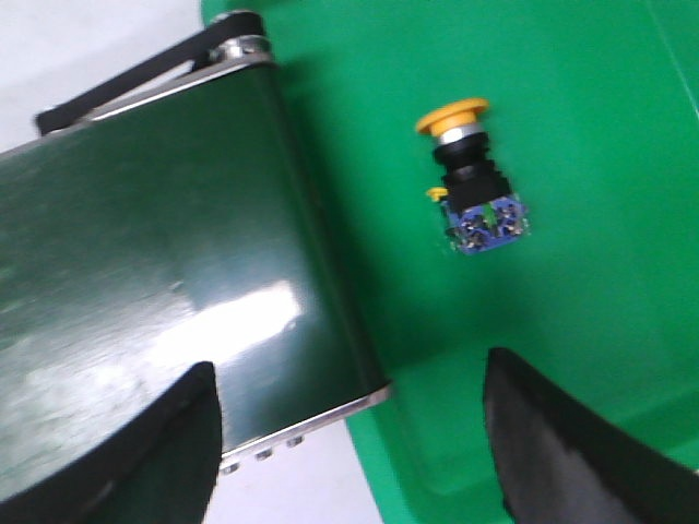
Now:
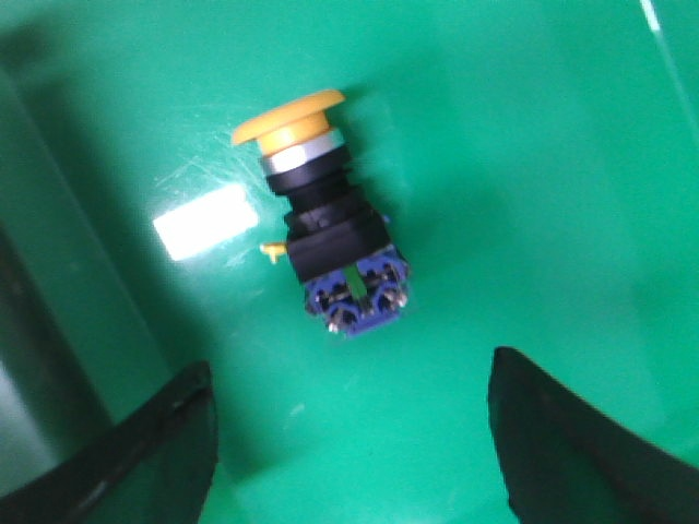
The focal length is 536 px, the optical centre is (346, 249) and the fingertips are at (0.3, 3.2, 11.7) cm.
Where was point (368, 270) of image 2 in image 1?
[498, 208]
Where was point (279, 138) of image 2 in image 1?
[445, 123]
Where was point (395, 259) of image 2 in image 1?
[517, 201]
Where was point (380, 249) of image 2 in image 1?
[507, 195]
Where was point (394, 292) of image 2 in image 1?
[514, 223]
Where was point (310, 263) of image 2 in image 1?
[461, 200]
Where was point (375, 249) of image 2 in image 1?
[503, 195]
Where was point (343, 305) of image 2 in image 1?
[480, 229]
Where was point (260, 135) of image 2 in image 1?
[434, 122]
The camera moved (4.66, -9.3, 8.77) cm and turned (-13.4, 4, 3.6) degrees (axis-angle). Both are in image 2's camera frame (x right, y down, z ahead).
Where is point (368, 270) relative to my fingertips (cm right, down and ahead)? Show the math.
Match in image 1: (498, 208)
Lens distortion: small
Corrected for the turn = (498, 208) rotated by (13.4, -4, -3.6) degrees = (458, 70)
Parallax in y = 70 - 270 = -200 px
Pixels from centre = 70 - 249 = -179 px
Depth = (focal length * move down - pixels from centre * move ahead) / parallax = (536 * (-9.3) - (-179) * 8.77) / (-200) = (-4984.8 - (-1569.83)) / (-200) = -3414.97 / (-200) = 17.1 cm
Right of the camera = (x - centre x) * depth / focal length = (368 - 346) * 17.1 / 536 = 0.7 cm
Down from the camera = (y - centre y) * depth / focal length = (270 - 249) * 17.1 / 536 = 0.7 cm
From the fingertips = (right, down, depth) - fingertips = (0.7, 0.7, 17.1) - (0.3, 3.2, 11.7) = (0.4, -2.5, 5.4) cm
Between the fingers? no
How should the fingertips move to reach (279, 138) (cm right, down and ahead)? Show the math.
Match in image 1: (445, 123)
Lens distortion: small
Corrected for the turn = (445, 123) rotated by (13.4, -4, -3.6) degrees = (401, -23)
Parallax in y = -23 - 138 = -161 px
Pixels from centre = -23 - 249 = -272 px
Depth = (focal length * move down - pixels from centre * move ahead) / parallax = (536 * (-9.3) - (-272) * 8.77) / (-161) = (-4984.8 - (-2385.44)) / (-161) = -2599.36 / (-161) = 16.1 cm
Right of the camera = (x - centre x) * depth / focal length = (279 - 346) * 16.1 / 536 = -2.0 cm
Down from the camera = (y - centre y) * depth / focal length = (138 - 249) * 16.1 / 536 = -3.3 cm
From the fingertips = (right, down, depth) - fingertips = (-2.0, -3.3, 16.1) - (0.3, 3.2, 11.7) = (-2.3, -6.5, 4.4) cm
Between the fingers? no
